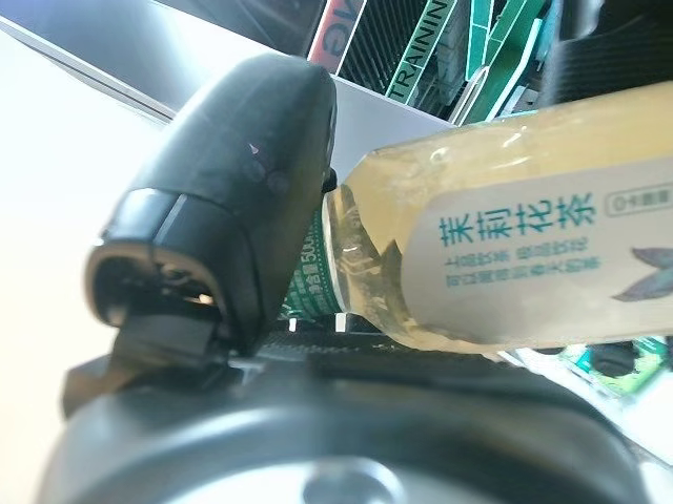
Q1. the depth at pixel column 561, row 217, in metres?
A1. 0.071 m.

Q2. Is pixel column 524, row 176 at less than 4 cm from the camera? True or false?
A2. False.

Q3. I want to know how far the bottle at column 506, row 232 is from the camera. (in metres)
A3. 0.075 m.

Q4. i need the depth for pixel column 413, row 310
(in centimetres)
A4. 8.4 cm.

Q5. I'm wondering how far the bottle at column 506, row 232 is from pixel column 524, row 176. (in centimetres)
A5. 1.3 cm.

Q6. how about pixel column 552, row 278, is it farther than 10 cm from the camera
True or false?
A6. False.

